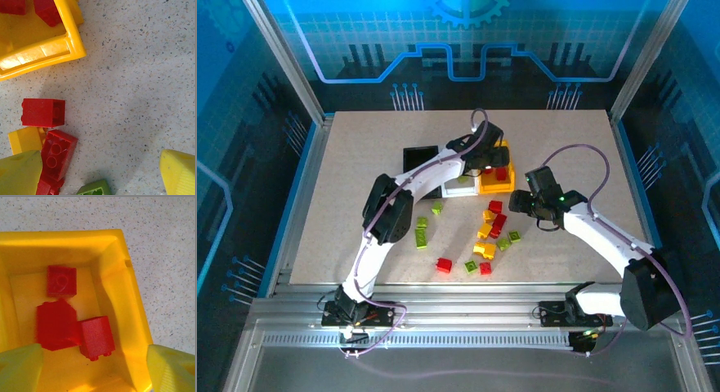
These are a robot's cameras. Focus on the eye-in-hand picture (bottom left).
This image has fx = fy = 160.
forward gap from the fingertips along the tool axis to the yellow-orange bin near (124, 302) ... 6.8 cm
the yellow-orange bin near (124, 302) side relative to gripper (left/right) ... right
